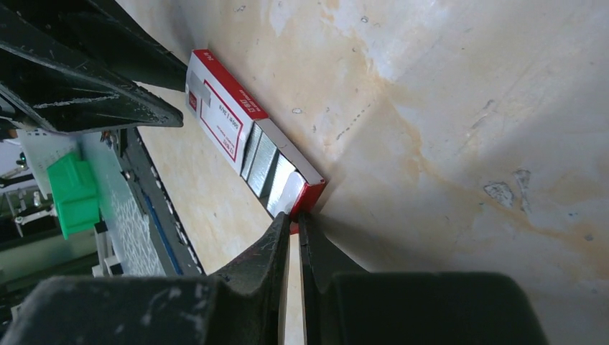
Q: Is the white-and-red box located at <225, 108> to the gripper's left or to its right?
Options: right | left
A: left
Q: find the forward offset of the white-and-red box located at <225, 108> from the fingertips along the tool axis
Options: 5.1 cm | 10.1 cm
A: 5.1 cm
